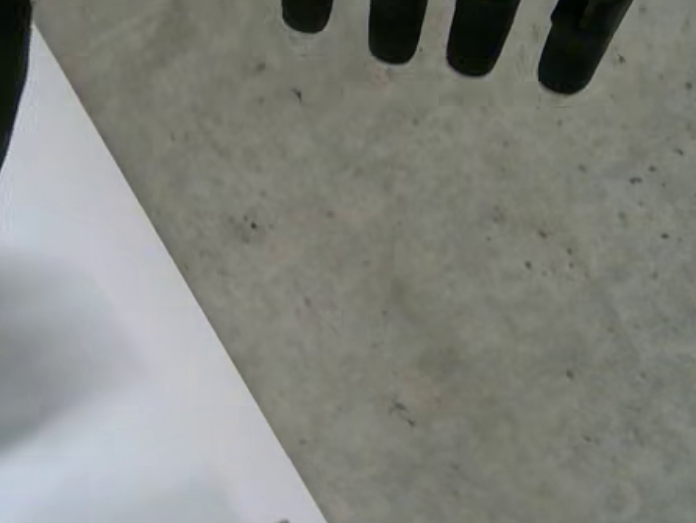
Work out whether the surface at 241,169 or the surface at 89,230 is the more distant one. Answer in a sentence.
Answer:
The surface at 241,169 is more distant.
If you measured from the camera, how much farther would the surface at 276,61 be than the surface at 114,472? Tell me briefly.
Answer:
Roughly 25.8 cm.
What's the depth to the surface at 77,239? Answer in a sentence.
Answer:
That's 36.1 cm.
Which is nearer in depth, the surface at 197,473 or the surface at 479,281? Tell me briefly.
Answer:
Looks like the surface at 197,473.
How far would I have to move to get from the surface at 89,230 to the surface at 241,169 in a straight line? Answer in a sentence.
Answer:
They're about 17.2 cm apart.
